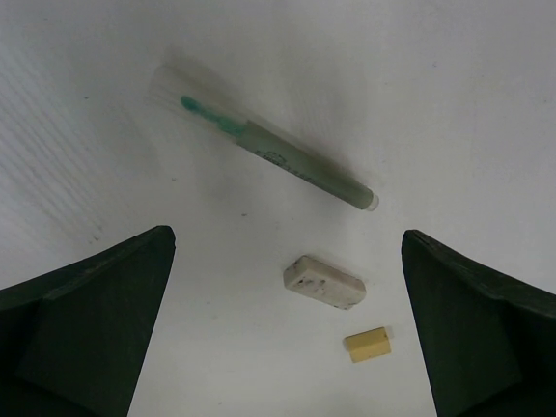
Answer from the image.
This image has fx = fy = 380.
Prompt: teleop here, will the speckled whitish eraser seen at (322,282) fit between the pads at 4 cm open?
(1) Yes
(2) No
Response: 1

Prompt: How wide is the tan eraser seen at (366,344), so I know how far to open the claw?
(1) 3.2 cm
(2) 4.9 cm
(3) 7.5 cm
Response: 1

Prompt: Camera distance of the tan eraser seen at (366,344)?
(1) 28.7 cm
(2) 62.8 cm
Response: 1

